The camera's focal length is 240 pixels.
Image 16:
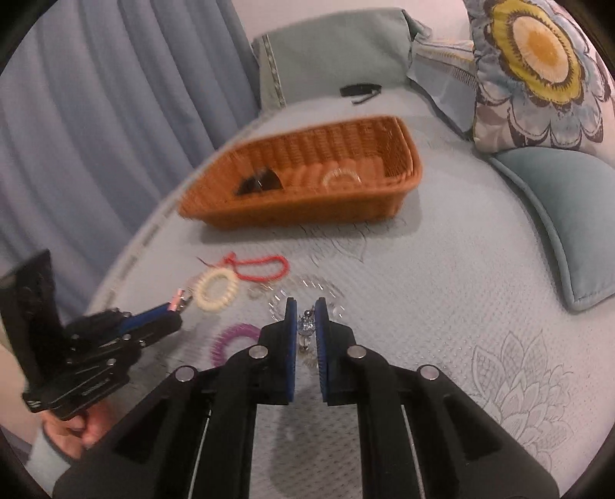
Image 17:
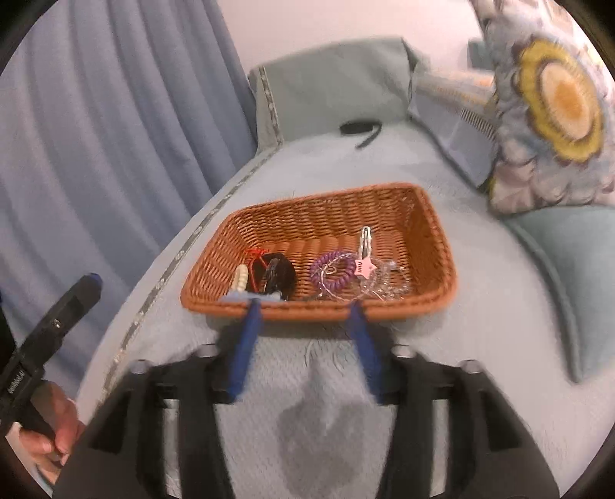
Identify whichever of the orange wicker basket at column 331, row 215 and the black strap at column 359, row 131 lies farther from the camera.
The more distant is the black strap.
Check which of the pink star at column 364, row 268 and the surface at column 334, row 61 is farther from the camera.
My answer is the surface at column 334, row 61.
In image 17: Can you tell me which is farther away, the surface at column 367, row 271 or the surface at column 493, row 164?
That's the surface at column 493, row 164.
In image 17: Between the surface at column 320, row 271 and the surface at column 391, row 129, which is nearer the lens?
I'd say the surface at column 320, row 271.
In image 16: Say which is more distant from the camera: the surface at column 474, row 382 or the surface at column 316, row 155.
The surface at column 316, row 155 is more distant.
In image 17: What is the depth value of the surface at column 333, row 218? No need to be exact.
Looks like 327 mm.
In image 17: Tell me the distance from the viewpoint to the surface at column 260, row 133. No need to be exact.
The surface at column 260, row 133 sits about 1065 mm away.
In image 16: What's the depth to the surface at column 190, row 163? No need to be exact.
Estimated at 762 mm.
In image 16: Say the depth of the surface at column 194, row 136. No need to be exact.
I'd estimate 737 mm.
